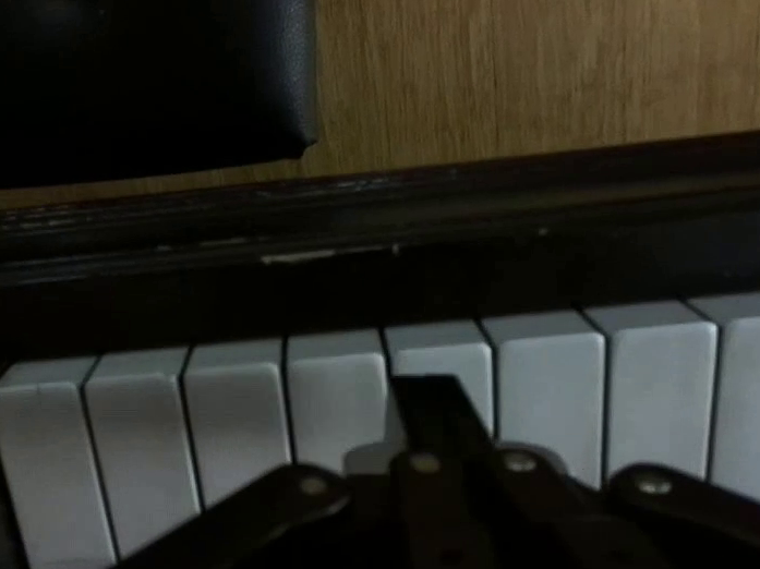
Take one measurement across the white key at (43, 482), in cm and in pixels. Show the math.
Actual size ≈ 2.2 cm
Edges: (7, 486), (97, 477)
Size in the image = √((97 − 7)² + (486 − 477)²) = 90 px
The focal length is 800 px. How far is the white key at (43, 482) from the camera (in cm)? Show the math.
Distance from the camera = focal length × actual size ÷ size in the image = 800 × 2.2 ÷ 90 = 19.6 cm
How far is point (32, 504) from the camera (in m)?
0.19
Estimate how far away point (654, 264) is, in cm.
18.3
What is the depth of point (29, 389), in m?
0.18
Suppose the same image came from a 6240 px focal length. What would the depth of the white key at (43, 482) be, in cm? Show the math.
Distance from the camera = focal length × actual size ÷ size in the image = 6240 × 2.2 ÷ 90 = 152.5 cm
